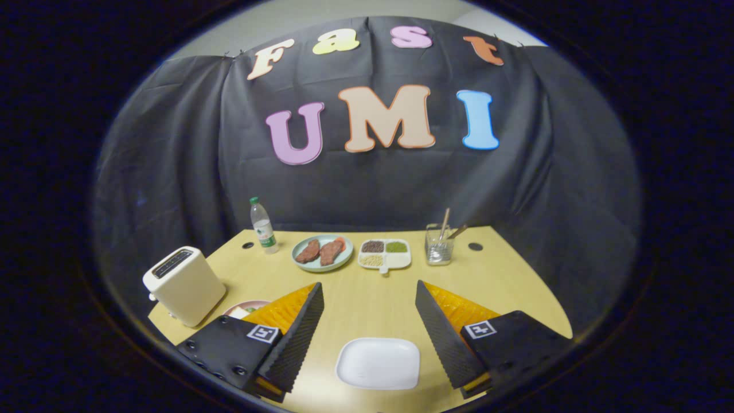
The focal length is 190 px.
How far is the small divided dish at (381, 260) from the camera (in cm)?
59.6
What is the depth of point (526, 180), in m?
0.604
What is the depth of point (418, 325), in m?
0.321
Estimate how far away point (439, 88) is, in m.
0.519
